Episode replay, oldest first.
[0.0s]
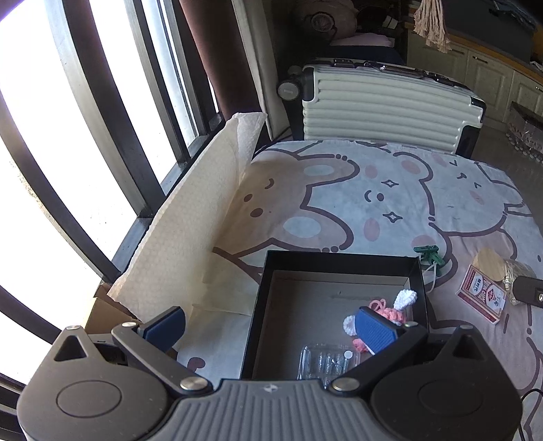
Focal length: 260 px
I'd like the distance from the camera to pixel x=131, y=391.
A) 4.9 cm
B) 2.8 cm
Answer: A
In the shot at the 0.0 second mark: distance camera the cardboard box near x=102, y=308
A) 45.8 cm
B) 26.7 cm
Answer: B
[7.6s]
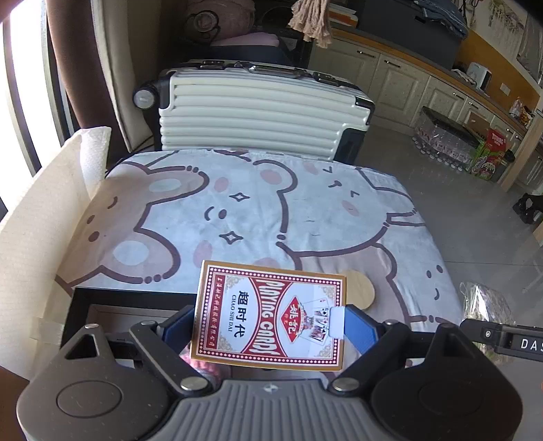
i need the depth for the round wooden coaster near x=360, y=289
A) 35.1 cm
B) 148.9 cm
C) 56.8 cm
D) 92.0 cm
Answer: A
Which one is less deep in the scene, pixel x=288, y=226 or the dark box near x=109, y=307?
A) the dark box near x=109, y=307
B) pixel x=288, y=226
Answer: A
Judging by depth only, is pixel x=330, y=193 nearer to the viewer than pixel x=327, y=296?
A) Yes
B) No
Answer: B
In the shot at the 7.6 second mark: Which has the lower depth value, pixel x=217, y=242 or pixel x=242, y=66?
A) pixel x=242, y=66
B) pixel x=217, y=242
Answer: B
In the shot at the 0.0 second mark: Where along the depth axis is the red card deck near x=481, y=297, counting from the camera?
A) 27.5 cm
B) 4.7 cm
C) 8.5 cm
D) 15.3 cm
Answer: A
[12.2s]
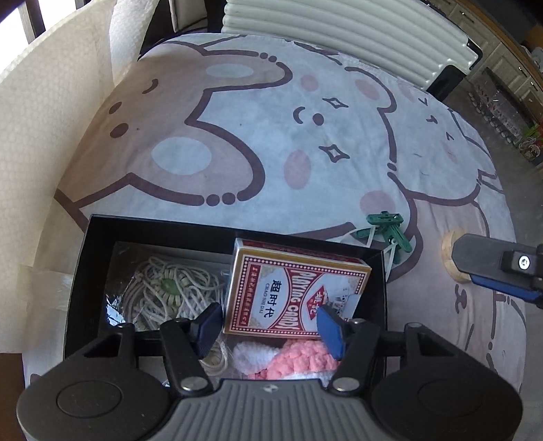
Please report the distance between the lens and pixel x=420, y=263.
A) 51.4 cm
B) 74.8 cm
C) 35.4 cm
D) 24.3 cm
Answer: D
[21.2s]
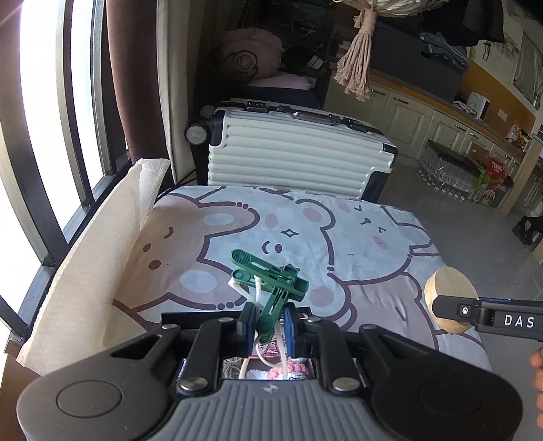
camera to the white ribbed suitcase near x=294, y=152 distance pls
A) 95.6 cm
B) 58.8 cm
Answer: B
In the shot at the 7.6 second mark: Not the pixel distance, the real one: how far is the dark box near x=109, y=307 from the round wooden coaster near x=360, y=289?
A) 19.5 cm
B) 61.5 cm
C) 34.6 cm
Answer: C
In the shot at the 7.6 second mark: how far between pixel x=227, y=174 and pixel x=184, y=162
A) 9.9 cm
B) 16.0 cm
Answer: A
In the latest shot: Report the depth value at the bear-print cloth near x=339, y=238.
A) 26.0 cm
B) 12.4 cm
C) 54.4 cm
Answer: C
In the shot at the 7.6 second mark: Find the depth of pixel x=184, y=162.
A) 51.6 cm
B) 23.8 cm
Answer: A
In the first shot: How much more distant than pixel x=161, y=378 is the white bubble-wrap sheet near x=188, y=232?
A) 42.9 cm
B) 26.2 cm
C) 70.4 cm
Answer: B
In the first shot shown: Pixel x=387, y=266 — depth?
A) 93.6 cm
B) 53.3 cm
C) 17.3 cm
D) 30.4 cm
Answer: D
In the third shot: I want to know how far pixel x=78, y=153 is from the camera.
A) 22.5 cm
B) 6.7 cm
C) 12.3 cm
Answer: A
